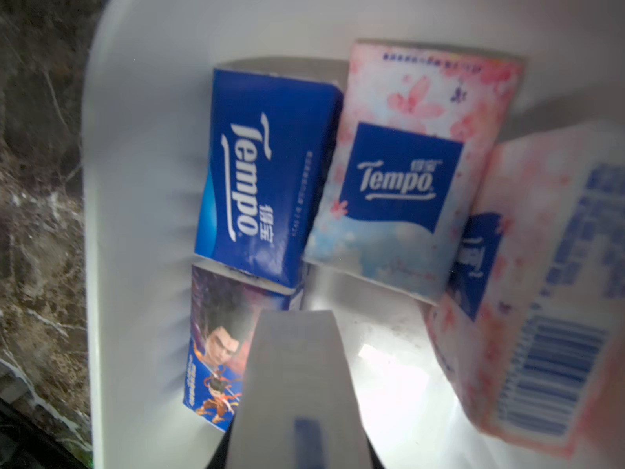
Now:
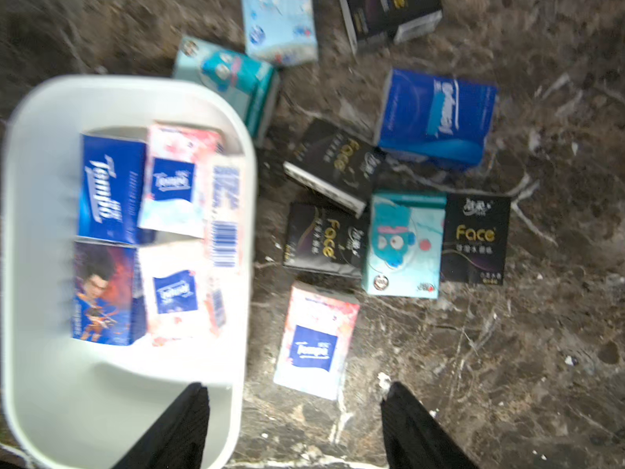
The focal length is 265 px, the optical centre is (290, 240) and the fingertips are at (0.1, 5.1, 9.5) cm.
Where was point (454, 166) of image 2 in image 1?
out of view
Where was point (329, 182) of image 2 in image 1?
out of view
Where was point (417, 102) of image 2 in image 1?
out of view
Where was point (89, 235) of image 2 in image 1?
[213, 257]
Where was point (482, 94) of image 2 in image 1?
out of view
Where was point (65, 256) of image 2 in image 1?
[180, 286]
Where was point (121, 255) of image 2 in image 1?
[266, 304]
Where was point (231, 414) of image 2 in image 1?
out of view
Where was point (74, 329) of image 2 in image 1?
[188, 396]
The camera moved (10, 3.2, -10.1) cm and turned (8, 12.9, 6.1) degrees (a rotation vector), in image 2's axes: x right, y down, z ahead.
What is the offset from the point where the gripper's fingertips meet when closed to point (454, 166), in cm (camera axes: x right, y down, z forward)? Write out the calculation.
Match in image 1: out of view, so can't triangulate
Depth: about 20.0 cm
Right of the camera: about 12.3 cm
Down from the camera: about -5.2 cm
From the fingertips = (right, down, depth) - fingertips = (12.3, -5.2, 20.0) - (0.1, 5.1, 9.5) = (12.2, -10.3, 10.5) cm
Between the fingers? no
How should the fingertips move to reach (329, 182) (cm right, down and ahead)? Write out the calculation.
Match in image 1: out of view, so can't triangulate
Depth: about 18.8 cm
Right of the camera: about 2.7 cm
Down from the camera: about -3.8 cm
From the fingertips = (right, down, depth) - fingertips = (2.7, -3.8, 18.8) - (0.1, 5.1, 9.5) = (2.6, -8.9, 9.3) cm
Between the fingers? no
